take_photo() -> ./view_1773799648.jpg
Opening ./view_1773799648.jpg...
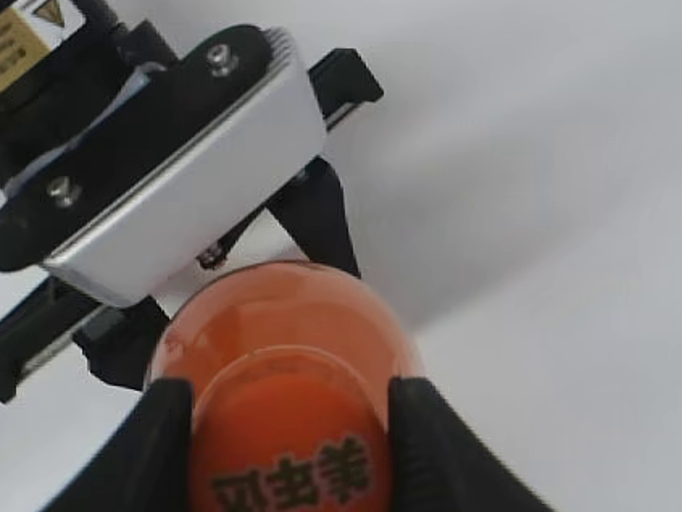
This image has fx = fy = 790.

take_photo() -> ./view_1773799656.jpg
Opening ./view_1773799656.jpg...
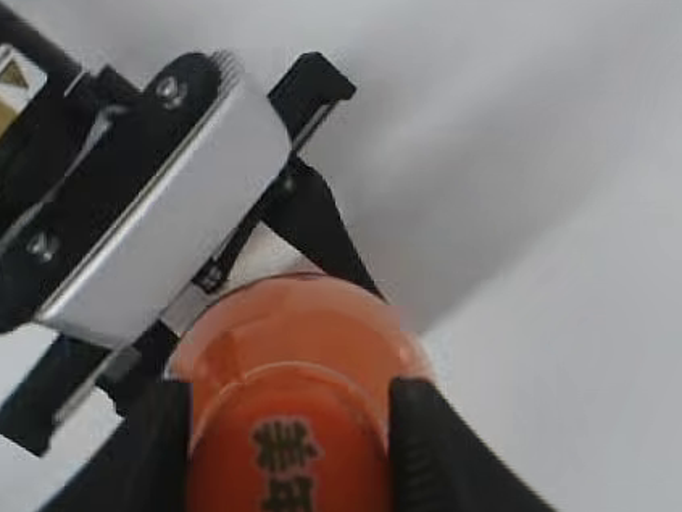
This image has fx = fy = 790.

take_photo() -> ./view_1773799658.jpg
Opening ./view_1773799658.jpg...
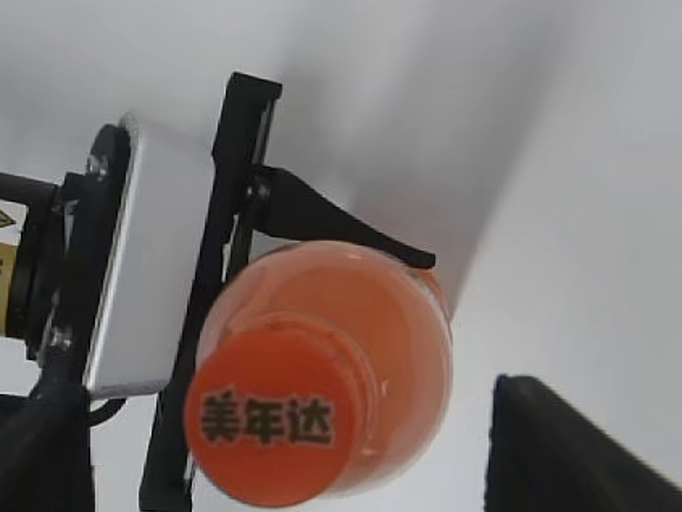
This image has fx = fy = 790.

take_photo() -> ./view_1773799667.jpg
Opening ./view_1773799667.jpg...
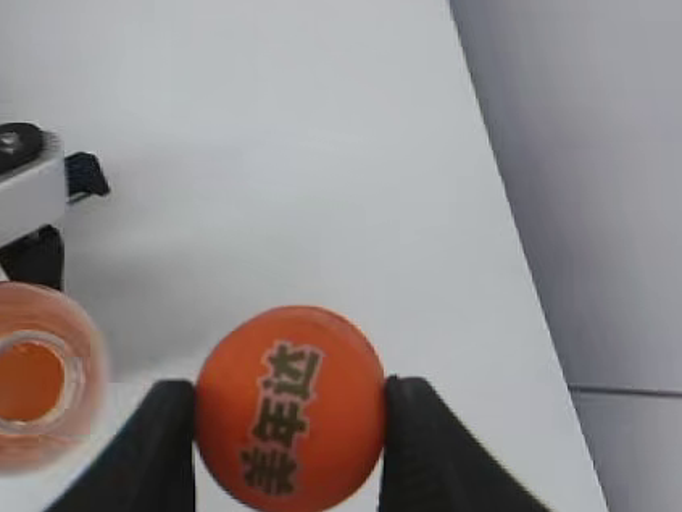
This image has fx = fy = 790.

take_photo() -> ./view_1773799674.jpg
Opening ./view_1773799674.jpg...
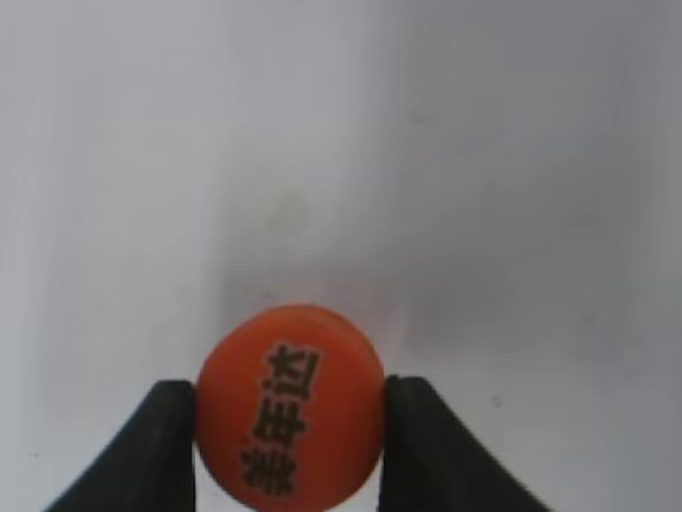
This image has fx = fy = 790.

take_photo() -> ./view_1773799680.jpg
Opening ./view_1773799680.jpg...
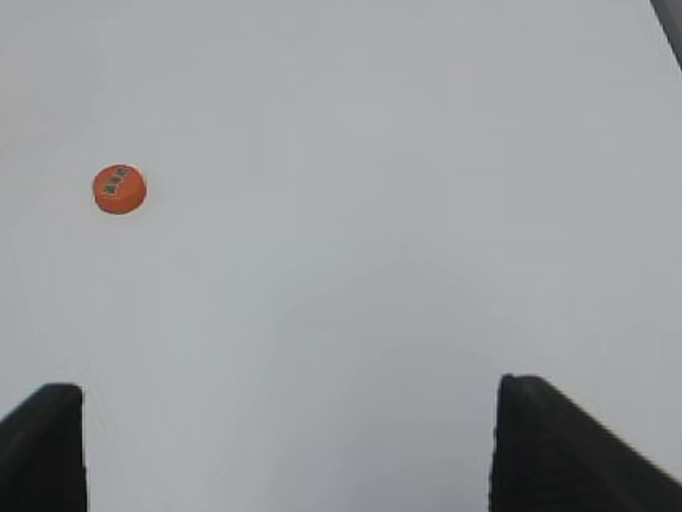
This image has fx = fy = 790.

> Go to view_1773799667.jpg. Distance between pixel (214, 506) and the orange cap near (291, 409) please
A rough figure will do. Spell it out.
fourteen inches
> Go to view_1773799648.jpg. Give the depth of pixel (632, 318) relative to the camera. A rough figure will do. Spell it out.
fourteen inches
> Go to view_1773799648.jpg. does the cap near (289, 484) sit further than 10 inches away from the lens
nope
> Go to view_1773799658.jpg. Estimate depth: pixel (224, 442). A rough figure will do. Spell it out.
five inches
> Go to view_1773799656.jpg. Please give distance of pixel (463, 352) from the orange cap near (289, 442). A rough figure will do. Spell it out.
ten inches
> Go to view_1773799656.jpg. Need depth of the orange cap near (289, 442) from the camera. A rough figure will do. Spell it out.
four inches
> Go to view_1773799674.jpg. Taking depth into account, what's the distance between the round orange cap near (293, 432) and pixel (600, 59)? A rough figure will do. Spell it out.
three inches
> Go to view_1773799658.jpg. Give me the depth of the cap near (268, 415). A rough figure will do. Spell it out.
five inches
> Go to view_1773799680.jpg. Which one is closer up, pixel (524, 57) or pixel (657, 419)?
pixel (657, 419)
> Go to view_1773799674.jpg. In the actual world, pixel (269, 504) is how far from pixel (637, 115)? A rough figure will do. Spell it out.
four inches
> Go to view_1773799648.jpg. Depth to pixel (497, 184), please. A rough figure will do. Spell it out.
fourteen inches
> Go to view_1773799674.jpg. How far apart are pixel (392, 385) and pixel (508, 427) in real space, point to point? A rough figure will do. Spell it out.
two inches
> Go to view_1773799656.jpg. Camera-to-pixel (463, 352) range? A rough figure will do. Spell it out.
fourteen inches
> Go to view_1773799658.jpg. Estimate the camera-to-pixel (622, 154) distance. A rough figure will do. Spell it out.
fourteen inches
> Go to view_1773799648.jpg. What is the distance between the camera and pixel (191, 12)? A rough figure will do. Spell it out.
fourteen inches
